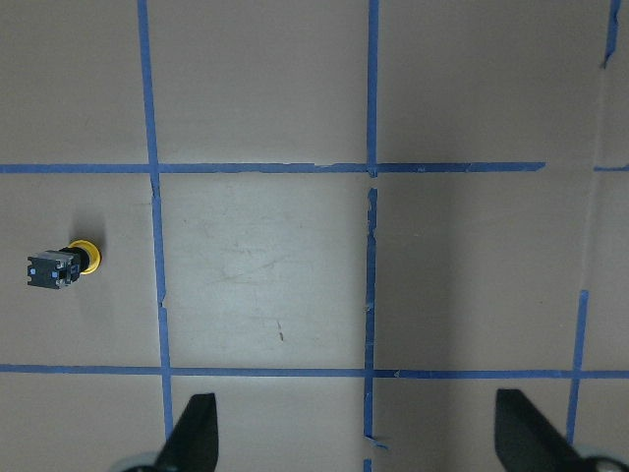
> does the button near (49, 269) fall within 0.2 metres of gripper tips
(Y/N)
N
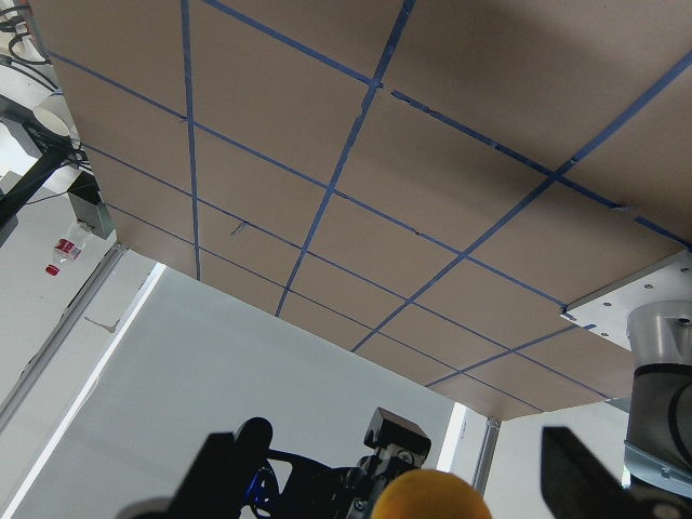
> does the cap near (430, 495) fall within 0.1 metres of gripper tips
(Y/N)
Y
